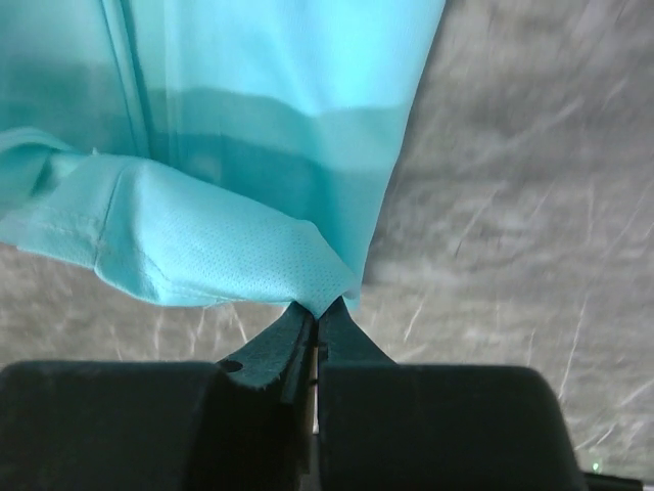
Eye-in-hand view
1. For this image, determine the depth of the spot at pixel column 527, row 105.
Approx. 0.163 m.
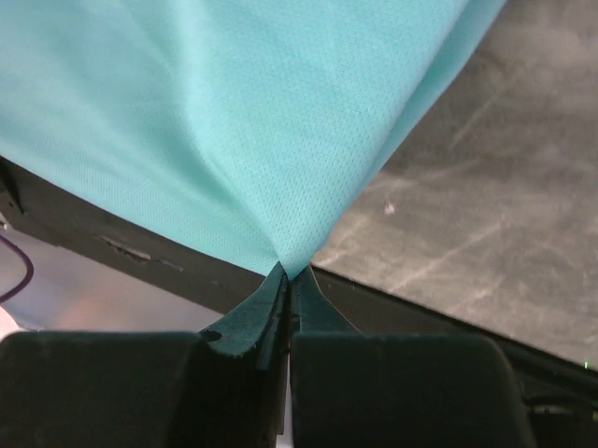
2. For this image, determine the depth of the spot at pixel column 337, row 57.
Approx. 0.127 m.
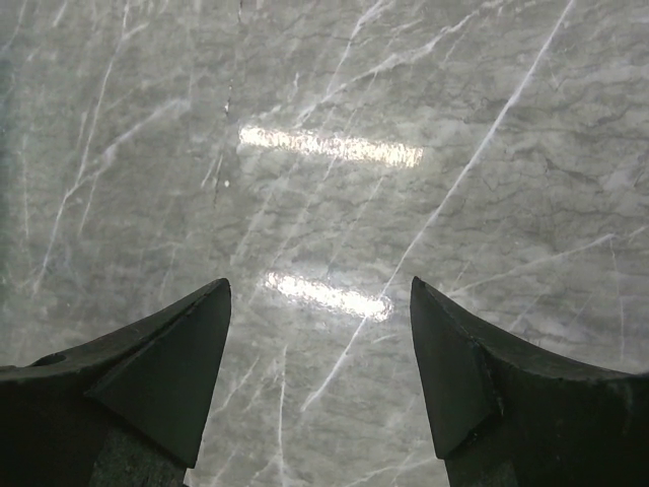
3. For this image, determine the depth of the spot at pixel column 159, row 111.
Approx. 0.314 m.
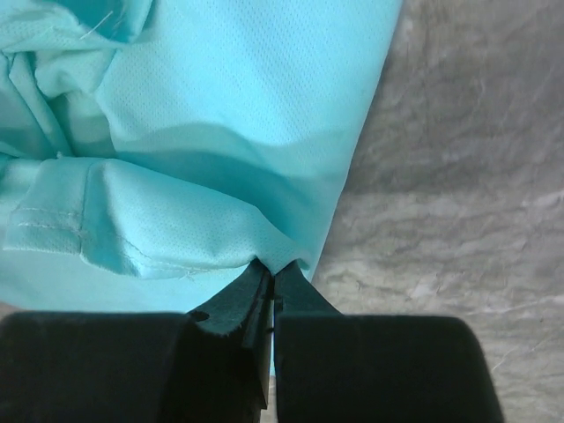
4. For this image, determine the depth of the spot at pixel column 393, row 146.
Approx. 0.150 m.
